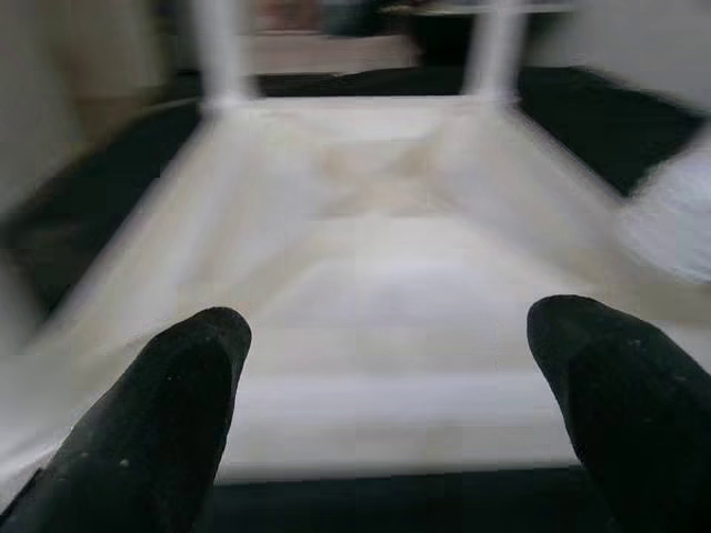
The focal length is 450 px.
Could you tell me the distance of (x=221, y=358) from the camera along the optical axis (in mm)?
83

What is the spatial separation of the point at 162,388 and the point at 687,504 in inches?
2.93

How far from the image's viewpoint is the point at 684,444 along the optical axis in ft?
0.200

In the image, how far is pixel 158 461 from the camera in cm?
6.1

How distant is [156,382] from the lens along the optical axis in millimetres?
66

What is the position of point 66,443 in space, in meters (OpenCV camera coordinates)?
(-0.039, 0.024, 0.060)

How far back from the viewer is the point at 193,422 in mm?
71

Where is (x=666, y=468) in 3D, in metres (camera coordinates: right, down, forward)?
(0.043, 0.028, 0.063)

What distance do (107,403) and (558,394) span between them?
0.078 metres

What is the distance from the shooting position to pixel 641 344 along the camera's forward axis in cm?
7.3

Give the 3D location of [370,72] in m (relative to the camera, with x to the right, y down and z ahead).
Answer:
(0.018, -0.337, 0.792)

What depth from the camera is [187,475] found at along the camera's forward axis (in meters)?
0.067

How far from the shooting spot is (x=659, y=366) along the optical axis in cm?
6.8

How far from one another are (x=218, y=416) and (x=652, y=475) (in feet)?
0.225

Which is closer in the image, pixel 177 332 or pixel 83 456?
pixel 83 456

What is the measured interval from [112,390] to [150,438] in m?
0.011

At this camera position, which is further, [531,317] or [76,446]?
[531,317]

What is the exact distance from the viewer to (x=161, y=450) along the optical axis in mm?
62

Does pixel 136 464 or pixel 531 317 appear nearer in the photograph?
pixel 136 464
